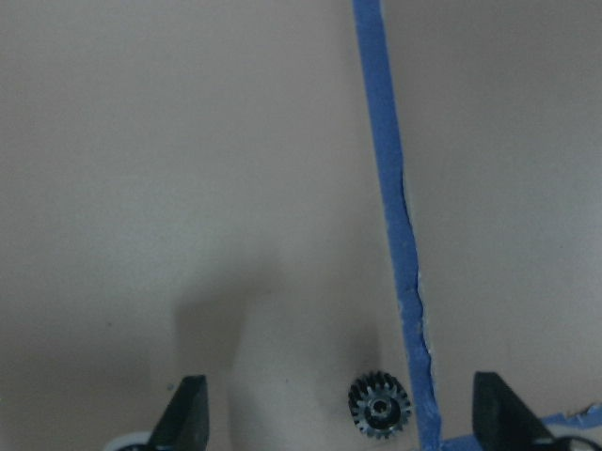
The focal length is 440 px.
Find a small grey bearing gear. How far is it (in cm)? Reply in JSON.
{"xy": [379, 403], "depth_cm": 16.3}
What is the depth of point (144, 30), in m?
0.15
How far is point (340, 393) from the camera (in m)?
0.17
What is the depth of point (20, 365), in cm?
15.7
